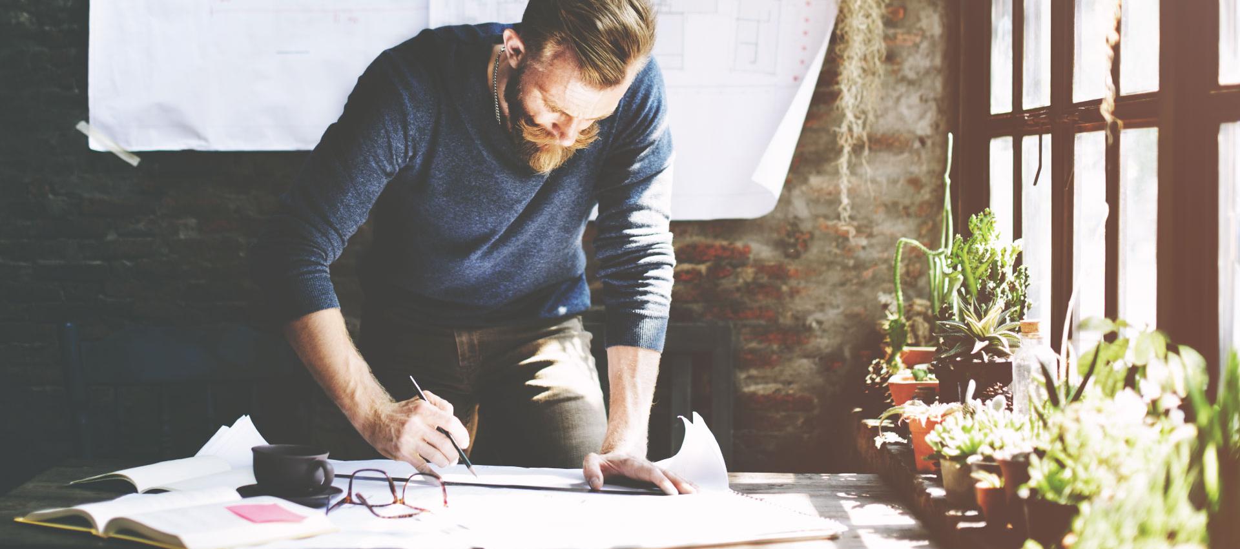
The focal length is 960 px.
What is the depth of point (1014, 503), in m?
1.36
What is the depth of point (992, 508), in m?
1.40
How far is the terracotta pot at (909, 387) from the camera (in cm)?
242.6
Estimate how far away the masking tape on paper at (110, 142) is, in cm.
289.8
